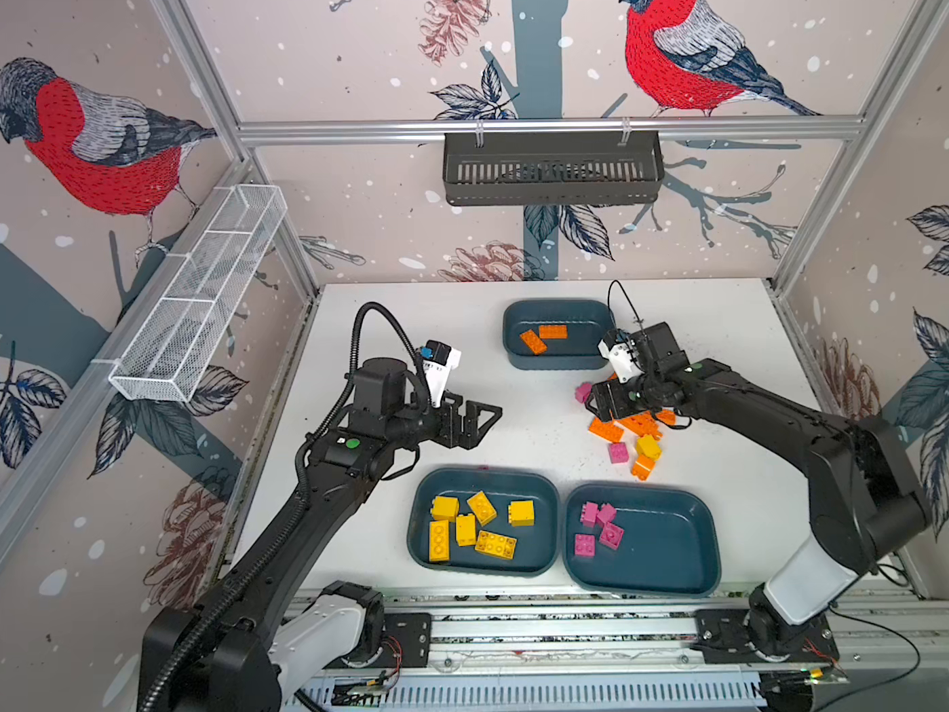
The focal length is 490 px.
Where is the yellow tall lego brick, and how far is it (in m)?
(466, 524), 0.835 m
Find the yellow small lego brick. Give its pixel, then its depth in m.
(649, 446), 0.938 m
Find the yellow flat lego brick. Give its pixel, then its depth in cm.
(479, 503), 87.6 cm
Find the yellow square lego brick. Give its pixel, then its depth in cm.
(521, 512), 85.1 cm
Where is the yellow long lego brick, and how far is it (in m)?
(439, 531), 0.851 m
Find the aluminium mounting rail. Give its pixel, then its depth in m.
(537, 641), 0.753 m
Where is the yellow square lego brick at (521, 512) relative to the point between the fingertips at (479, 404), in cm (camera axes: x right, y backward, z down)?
6.7, -5.4, 19.5
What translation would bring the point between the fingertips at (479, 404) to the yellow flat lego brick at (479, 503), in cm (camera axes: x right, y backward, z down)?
-0.8, -7.8, 18.8
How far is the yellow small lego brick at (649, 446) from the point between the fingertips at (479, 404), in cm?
35.6
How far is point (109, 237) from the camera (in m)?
0.698
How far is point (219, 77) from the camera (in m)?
0.891
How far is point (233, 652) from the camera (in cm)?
38.5
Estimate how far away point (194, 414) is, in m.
0.861
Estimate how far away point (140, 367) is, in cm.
68.7
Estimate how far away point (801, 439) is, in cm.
50.9
